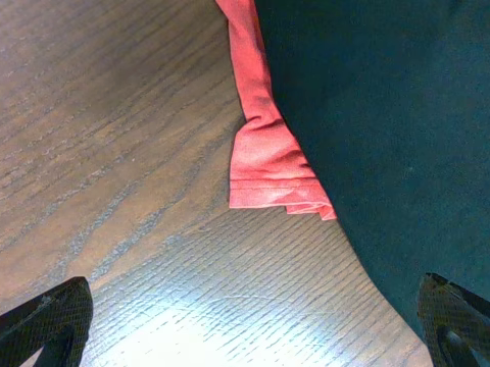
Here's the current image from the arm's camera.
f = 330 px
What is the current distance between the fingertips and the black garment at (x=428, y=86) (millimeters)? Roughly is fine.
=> 220 millimetres.
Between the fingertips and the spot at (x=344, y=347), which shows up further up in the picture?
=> The fingertips.
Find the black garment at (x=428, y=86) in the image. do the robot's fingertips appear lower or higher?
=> Lower.
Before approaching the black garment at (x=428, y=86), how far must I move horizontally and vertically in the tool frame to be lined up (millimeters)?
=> 128 millimetres to the right; 35 millimetres up.
